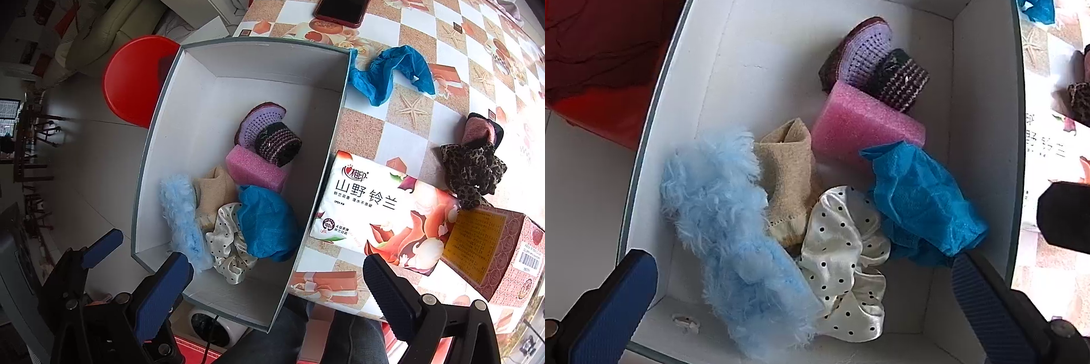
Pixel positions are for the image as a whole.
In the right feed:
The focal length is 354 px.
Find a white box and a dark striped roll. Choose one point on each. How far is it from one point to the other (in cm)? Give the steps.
White box: at (985, 128), depth ≈ 22.0 cm
Dark striped roll: at (902, 79), depth ≈ 22.3 cm
Offset across the image ≈ 6.8 cm
Depth offset = 22.3 - 22.0 = 0.3 cm
Straight-line distance = sqrt(offset across the image^2 + depth offset^2) = sqrt(6.8^2 + 0.3^2) = 6.8 cm
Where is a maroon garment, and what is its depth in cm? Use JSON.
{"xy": [606, 19], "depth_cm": 51.0}
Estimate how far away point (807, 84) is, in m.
0.270
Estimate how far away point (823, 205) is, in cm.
20.7
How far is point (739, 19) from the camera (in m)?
0.274
